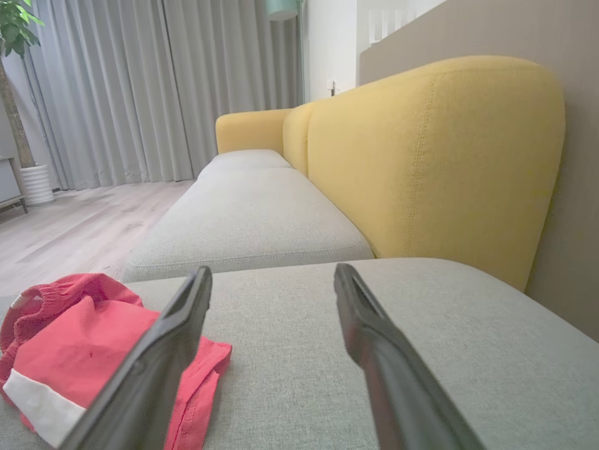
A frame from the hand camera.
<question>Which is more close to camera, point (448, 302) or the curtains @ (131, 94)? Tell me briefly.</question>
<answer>It looks like point (448, 302) is nearer.</answer>
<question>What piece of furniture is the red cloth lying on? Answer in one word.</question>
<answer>Sofa</answer>
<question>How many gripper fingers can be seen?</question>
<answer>There are two gripper fingers in view.</answer>
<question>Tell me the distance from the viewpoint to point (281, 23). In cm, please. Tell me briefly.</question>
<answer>About 340.0 centimetres from the camera.</answer>
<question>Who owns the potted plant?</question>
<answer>I can't tell from the photo who owns the potted plant.</answer>
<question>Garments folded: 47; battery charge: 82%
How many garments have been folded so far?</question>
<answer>So far, 47 garments have been folded.</answer>
